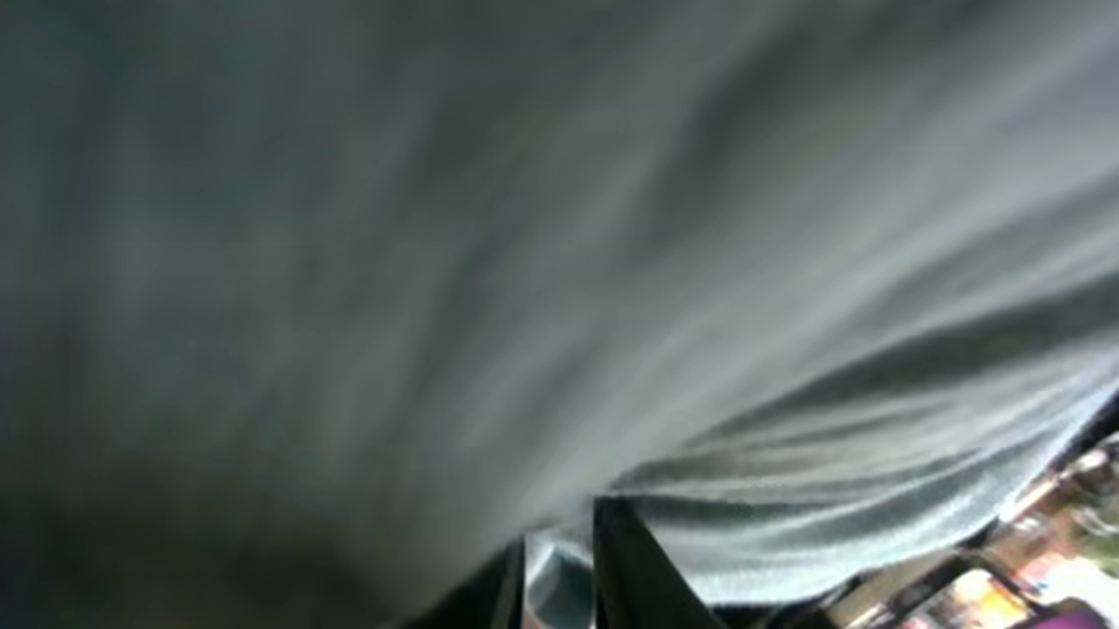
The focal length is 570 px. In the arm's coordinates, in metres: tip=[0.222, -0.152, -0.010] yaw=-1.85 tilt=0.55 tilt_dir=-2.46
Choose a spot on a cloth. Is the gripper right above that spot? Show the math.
Cloth: pixel (467, 262)
Spot straight below the gripper: (553, 510)
Offset right in the picture ≈ -0.004 m
Offset up in the picture ≈ 0.044 m
Picture right, in the arm's axes = (cos(yaw), sin(yaw)) = (cos(-1.85), sin(-1.85)) = (-0.276, -0.961)
Picture up, in the arm's axes = (-sin(yaw), cos(yaw)) = (0.961, -0.276)
Move = offset right * picture right + offset up * picture up = -0.004 * (-0.276, -0.961) + 0.044 * (0.961, -0.276) = (0.043, -0.008) m
New position = tip + move = (0.222, -0.152) + (0.043, -0.008) = (0.265, -0.160) m
Length of the move = sqrt(0.043^2 + (-0.008)^2) = 0.044 m
Lined up (within 0.02 m)? 0.044 >= 0.02, so no
